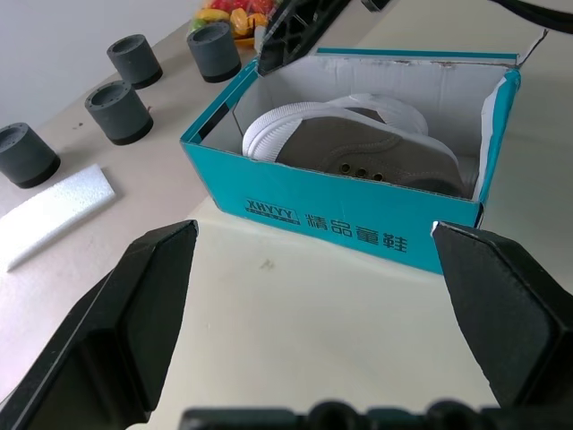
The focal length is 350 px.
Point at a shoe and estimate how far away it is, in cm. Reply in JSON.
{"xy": [327, 138], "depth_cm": 26.0}
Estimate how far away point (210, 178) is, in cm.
30.9
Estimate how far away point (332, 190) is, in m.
0.245
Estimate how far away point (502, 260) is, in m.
0.073
